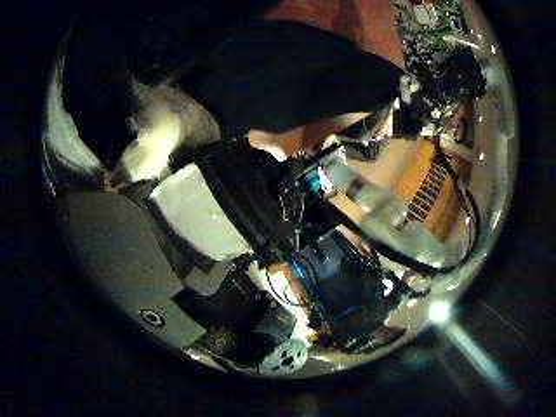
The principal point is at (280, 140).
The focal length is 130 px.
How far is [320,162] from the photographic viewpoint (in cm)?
47.2

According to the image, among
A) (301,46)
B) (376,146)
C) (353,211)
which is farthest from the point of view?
(353,211)

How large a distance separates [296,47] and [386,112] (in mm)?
860

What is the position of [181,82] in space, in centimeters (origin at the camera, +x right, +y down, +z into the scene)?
(-17.3, -10.3, 18.4)

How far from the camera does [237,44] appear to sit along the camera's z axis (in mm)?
189

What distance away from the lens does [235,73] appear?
21.4cm

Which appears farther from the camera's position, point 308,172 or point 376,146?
point 376,146

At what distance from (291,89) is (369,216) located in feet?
1.244

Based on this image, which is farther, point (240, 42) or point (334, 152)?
point (334, 152)

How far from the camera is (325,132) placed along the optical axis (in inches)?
14.41

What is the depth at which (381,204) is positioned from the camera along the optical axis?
11.33 inches

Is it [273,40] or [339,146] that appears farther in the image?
[339,146]

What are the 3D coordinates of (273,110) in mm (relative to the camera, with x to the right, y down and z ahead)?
(-13, -63, 271)

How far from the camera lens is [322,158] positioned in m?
0.472

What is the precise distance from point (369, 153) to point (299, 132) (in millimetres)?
1063

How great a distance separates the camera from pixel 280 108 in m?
0.276

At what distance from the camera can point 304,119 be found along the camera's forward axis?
0.313m

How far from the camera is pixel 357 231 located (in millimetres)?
283

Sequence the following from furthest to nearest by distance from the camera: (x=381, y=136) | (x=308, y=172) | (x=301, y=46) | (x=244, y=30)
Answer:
(x=381, y=136) → (x=308, y=172) → (x=301, y=46) → (x=244, y=30)

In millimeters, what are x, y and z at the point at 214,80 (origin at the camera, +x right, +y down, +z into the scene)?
(-117, -107, 207)

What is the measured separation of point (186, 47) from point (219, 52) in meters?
0.061

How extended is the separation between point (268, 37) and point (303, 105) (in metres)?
0.160

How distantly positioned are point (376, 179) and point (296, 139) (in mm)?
3246
